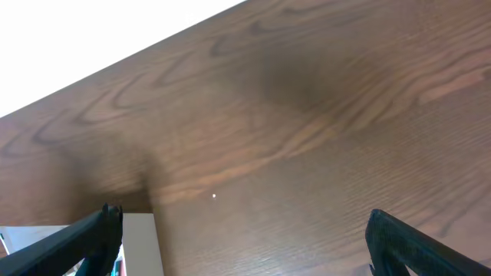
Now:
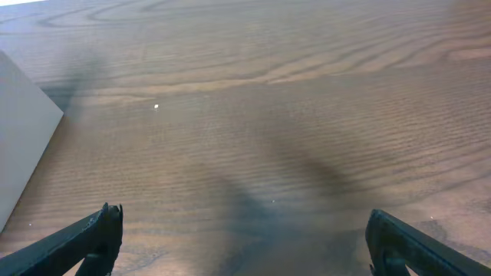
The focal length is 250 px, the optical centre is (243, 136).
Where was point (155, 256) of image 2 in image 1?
out of view
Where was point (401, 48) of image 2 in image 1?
[382, 96]
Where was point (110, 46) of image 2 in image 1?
[149, 139]
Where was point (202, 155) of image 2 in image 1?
[261, 230]
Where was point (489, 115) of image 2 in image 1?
[445, 158]
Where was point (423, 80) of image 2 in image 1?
[400, 131]
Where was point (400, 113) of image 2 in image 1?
[385, 168]
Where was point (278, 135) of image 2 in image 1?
[306, 205]
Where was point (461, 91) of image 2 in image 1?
[427, 138]
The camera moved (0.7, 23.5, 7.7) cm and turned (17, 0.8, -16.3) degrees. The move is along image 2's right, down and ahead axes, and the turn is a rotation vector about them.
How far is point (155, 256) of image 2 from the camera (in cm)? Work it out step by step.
Same point in image 1: out of view, so can't triangulate
Estimated depth ≈ 19.6 cm
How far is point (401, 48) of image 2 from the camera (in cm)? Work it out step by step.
Same point in image 1: (382, 96)
Lens distortion: small
Corrected for the turn = (382, 96) rotated by (-17, -0.8, 16.3) degrees = (375, 211)
Parallax in y = 211 − 48 = 163 px
Pixels from centre = 211 − 136 = 75 px
Depth = (focal length × move down − pixels from centre × move ahead) ÷ parallax = (250 × 23.5 − 75 × 7.7) ÷ 163 = (5875 − 577.5) ÷ 163 = 5297.5 ÷ 163 = 32.5 cm
